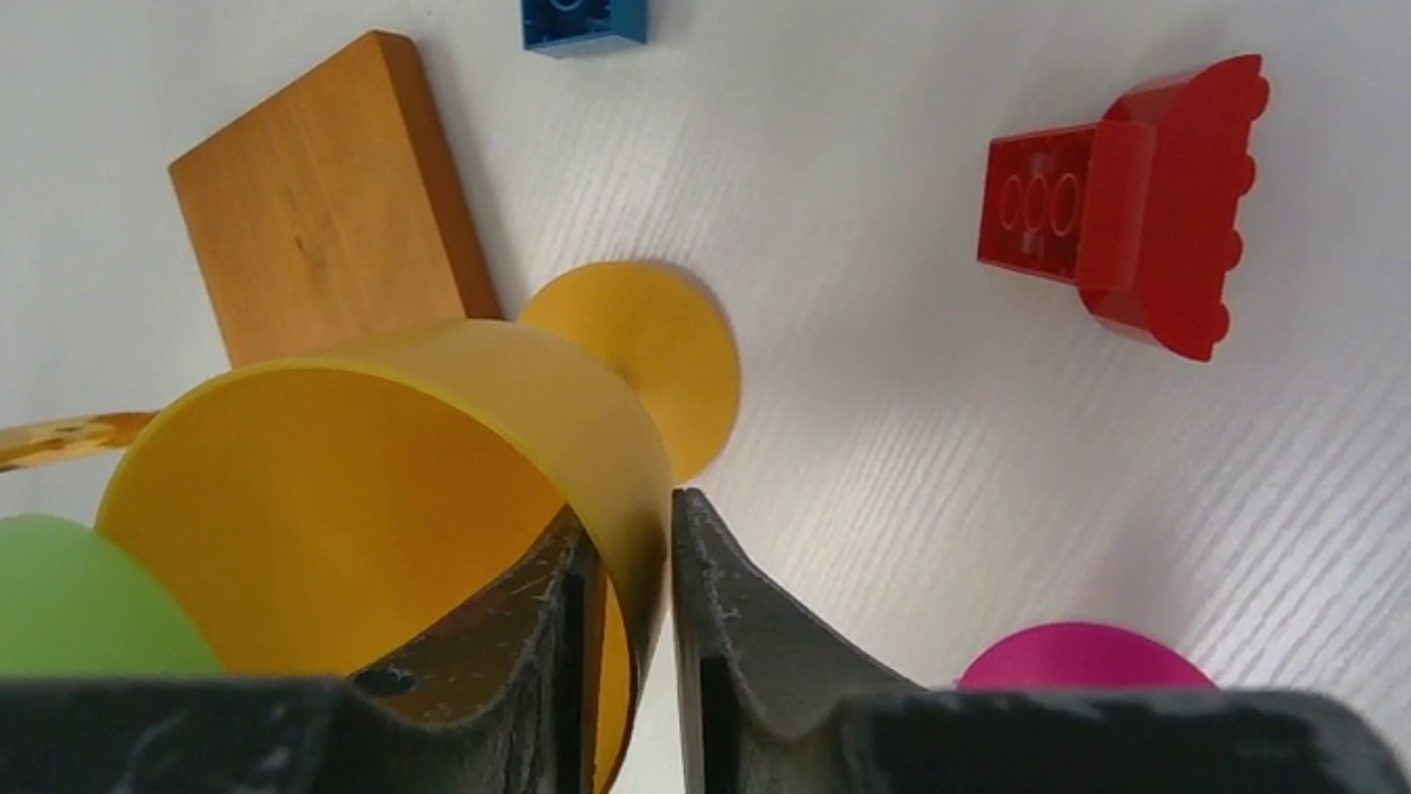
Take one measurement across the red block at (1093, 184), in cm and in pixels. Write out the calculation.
True size ≈ 5.7 cm
Edge pixels: (989, 166), (1235, 209)
Size in pixels = sqrt((1235 - 989)^2 + (209 - 166)^2) = 250 px
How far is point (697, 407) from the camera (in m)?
0.279
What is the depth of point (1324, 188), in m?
0.200
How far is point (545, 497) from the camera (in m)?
0.199
